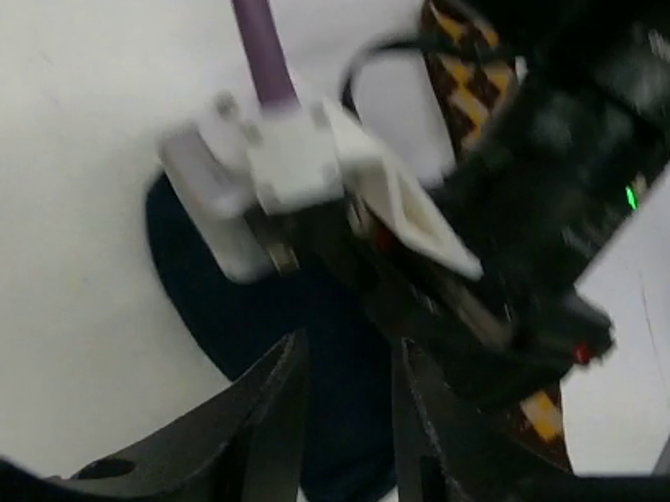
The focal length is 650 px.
the depth at the spot at pixel x=367, y=170?

About 147 mm.

Of the two, the spot at pixel x=437, y=167 and the spot at pixel x=101, y=484, which is closest to the camera?

The spot at pixel x=101, y=484.

Camera-to-spot at pixel x=414, y=170 range?

About 355 mm.

Please report the distance between the lens and the spot at pixel x=247, y=239.

About 149 mm.

